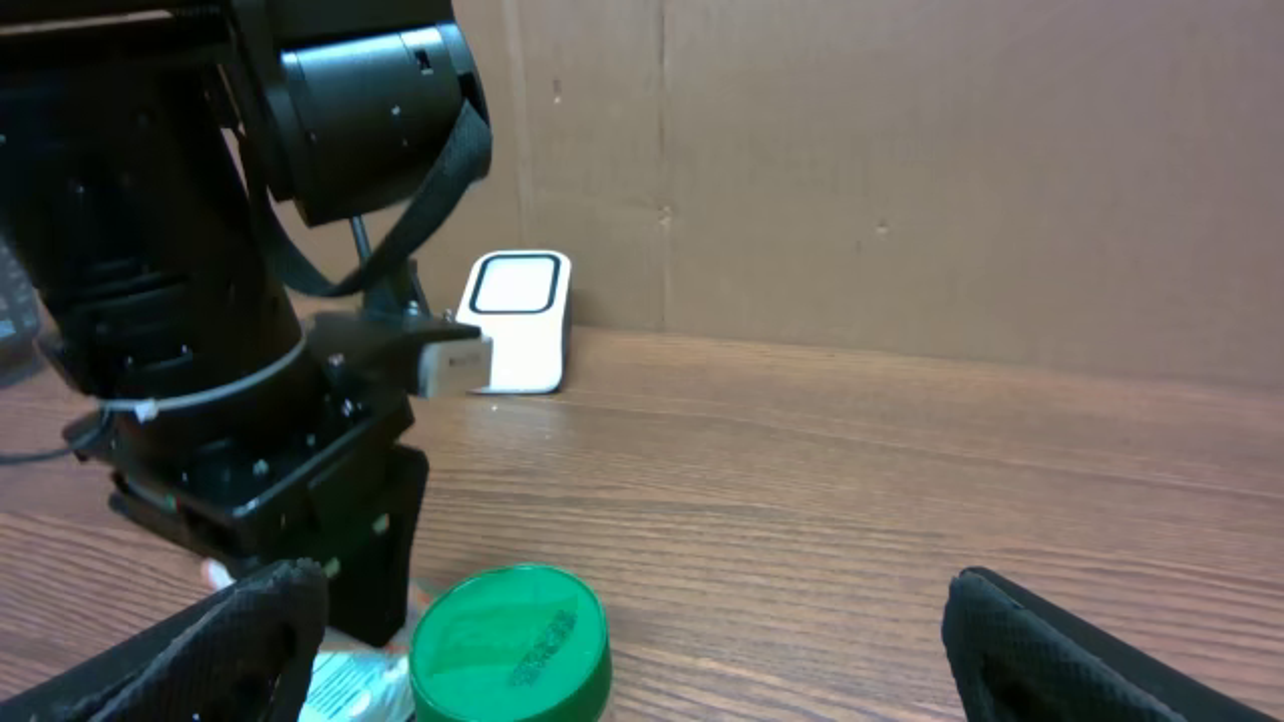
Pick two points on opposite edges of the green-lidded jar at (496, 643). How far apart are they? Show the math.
True span: about 6.5 cm
Opposite edges: (412, 643), (608, 643)
Span in pixels = 608 - 412 = 196 px
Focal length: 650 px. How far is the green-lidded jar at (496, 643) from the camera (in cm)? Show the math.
Depth = focal length * true span / span in pixels = 650 * 6.5 / 196 = 21.6 cm
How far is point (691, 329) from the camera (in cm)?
65.3
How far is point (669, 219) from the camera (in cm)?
61.4
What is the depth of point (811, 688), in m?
0.29
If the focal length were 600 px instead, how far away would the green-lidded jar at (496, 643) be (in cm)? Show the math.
Depth = focal length * true span / span in pixels = 600 * 6.5 / 196 = 19.9 cm
